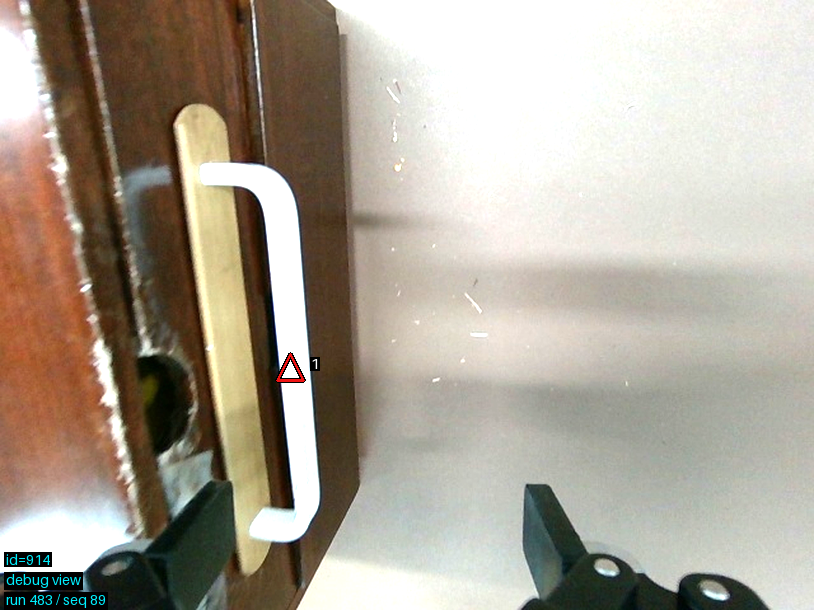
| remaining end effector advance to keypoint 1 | 3.3 cm. |
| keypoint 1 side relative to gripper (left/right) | Left. |
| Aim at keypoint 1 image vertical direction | Up. |
